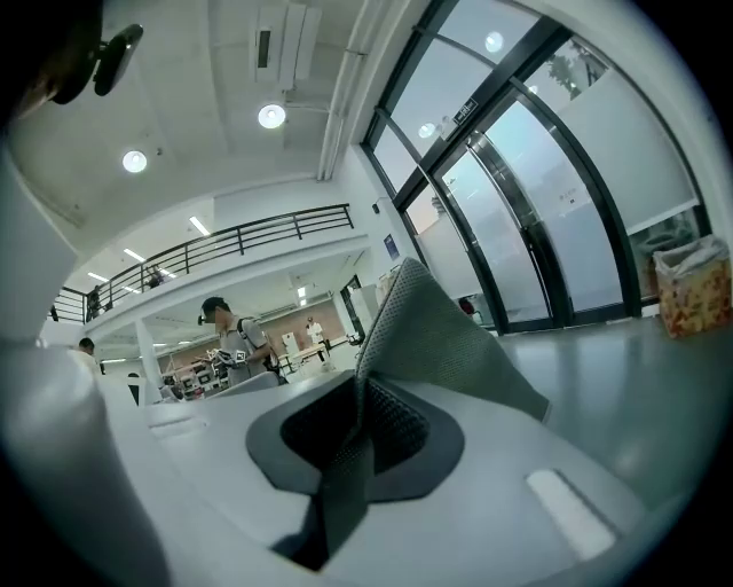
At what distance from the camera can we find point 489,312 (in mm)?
2041

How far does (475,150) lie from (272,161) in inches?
174.56

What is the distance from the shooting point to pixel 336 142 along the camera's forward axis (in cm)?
306.8

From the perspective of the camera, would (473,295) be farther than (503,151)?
Yes

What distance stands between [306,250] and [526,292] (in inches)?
136.56

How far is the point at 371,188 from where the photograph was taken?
9.781 ft

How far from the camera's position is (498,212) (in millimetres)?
1535

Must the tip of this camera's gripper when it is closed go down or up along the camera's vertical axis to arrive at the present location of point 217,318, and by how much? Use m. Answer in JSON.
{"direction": "down", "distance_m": 0.176}

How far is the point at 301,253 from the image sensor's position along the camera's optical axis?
10.360 ft

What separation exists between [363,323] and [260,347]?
3278mm

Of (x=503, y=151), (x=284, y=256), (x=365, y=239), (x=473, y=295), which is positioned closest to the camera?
(x=503, y=151)

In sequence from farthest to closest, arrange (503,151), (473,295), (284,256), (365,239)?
(365,239), (284,256), (473,295), (503,151)

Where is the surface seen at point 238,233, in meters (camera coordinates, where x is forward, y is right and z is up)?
(3.021, -2.621, 1.128)

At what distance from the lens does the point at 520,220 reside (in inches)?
53.10

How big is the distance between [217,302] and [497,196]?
110.86 inches

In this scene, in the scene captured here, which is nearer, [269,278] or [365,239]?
[269,278]

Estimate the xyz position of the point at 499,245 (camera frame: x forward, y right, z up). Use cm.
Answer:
(165.7, 154.1, 47.9)

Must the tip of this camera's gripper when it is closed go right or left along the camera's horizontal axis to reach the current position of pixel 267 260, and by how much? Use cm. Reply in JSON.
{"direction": "left", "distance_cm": 178.1}

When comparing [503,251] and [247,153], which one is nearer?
[503,251]

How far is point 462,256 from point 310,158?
174.90 inches

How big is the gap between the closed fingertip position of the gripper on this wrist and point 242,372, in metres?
1.374

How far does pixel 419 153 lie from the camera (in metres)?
2.124

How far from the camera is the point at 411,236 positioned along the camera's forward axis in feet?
9.475

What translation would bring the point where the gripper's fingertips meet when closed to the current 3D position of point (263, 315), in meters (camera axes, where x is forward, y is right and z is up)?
(5.538, -3.636, -0.958)

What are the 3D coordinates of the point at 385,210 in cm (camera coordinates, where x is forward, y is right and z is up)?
(287.1, 35.1, 136.0)

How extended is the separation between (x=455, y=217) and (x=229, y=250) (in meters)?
4.030

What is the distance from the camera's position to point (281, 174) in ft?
11.630
